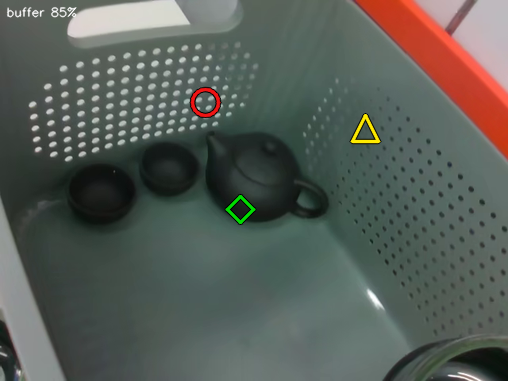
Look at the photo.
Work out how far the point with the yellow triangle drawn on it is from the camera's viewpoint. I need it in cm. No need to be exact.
35

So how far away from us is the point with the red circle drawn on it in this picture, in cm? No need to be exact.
36

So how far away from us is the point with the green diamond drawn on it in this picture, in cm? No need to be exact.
38

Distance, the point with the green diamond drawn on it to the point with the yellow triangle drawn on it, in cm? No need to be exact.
11

